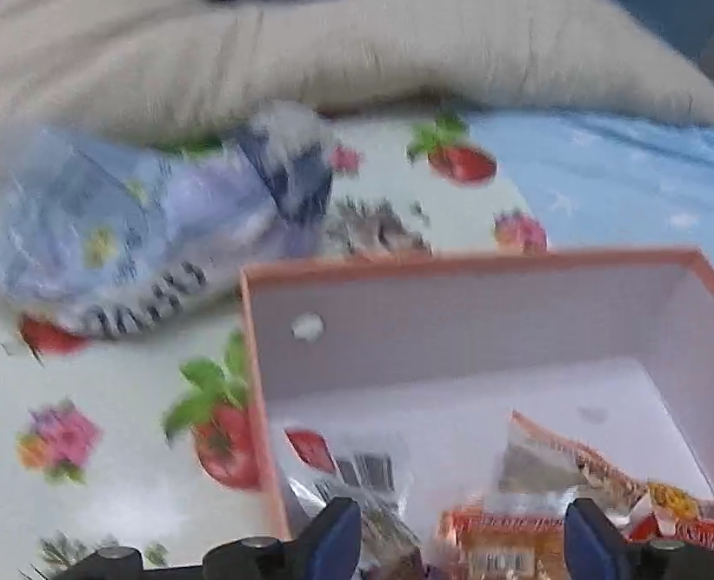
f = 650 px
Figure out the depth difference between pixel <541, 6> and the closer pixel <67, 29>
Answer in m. 0.215 meters
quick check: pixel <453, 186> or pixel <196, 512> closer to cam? pixel <196, 512>
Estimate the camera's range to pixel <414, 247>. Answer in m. 0.544 meters
